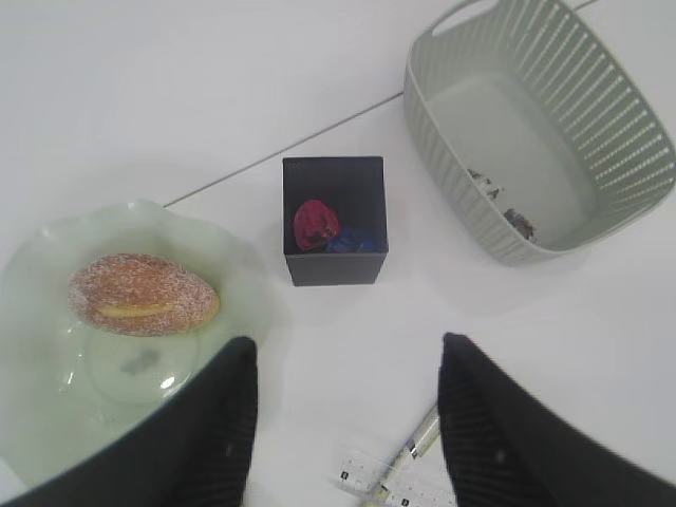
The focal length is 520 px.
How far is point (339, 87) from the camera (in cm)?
49.6
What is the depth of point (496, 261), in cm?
45.9
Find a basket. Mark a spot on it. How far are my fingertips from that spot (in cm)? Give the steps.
Where the fingertips would meet: at (348, 373), depth ≈ 12.0 cm
Basket: at (531, 127), depth ≈ 49.3 cm
Forward = object depth − fingertip depth = 49.3 − 12.0 = 37.3 cm
Right of the fingertips ≈ 18.0 cm
Down from the fingertips ≈ -13.5 cm
Total distance = √(forward² + right² + down²) = √(37.3² + 18.0² + (-13.5)²) = 43.6 cm
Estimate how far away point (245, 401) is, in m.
0.106
